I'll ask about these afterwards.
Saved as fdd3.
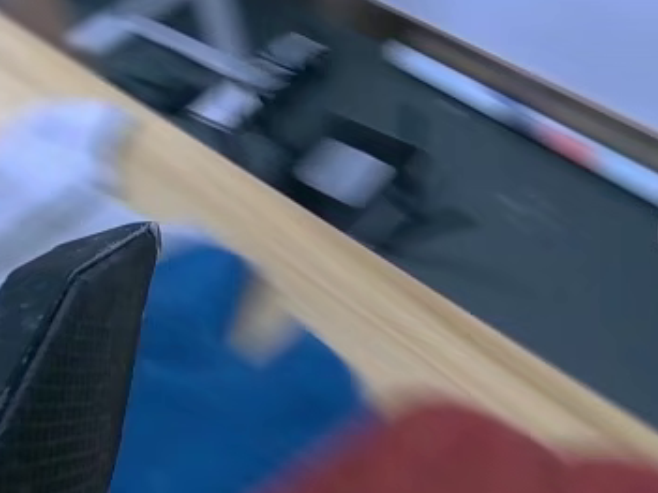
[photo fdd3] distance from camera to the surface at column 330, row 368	12 inches.
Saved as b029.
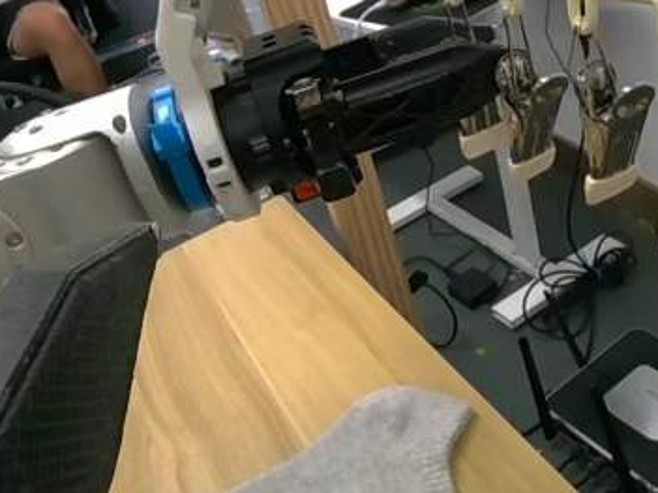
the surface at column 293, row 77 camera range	10 inches.
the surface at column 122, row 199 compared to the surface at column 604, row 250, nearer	The surface at column 122, row 199.
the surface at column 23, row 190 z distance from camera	10 inches.
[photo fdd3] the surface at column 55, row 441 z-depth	3 inches.
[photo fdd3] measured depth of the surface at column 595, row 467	10 inches.
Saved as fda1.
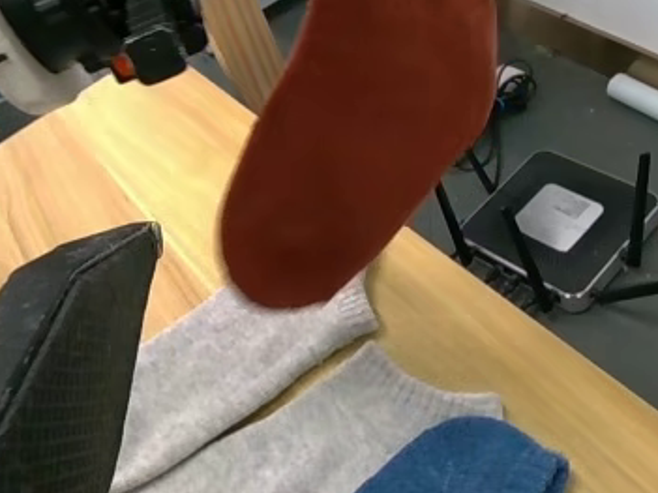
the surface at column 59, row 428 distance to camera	3 inches.
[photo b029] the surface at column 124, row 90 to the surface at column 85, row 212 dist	2 inches.
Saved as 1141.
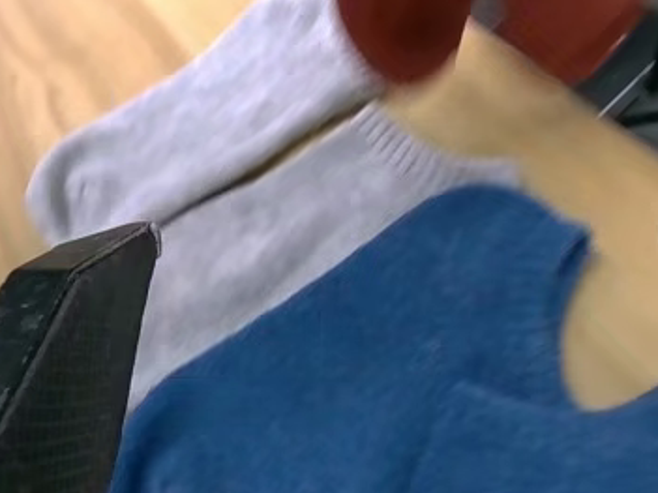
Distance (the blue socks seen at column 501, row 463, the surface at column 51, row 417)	7 inches.
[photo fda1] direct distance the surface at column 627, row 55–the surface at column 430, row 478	43 inches.
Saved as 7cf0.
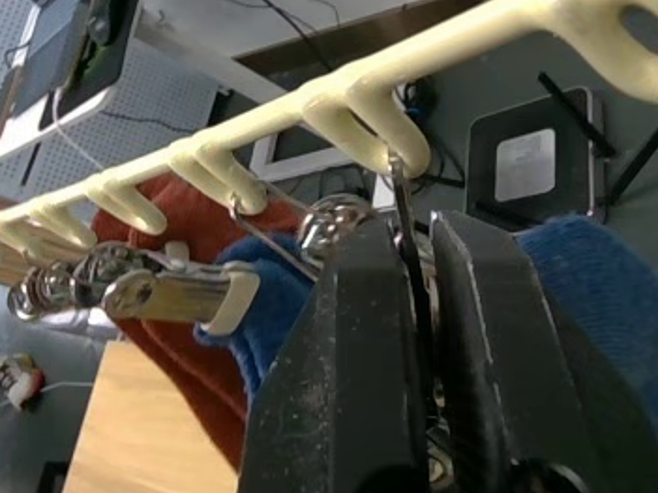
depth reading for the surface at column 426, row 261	4 inches.
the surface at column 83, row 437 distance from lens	27 inches.
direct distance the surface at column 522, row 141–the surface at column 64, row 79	27 inches.
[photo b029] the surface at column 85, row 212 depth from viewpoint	10 inches.
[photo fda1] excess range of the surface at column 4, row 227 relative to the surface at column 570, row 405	8 inches.
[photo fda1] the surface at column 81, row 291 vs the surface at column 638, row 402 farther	The surface at column 638, row 402.
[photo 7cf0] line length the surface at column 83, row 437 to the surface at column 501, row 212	26 inches.
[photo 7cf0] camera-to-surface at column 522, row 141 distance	42 inches.
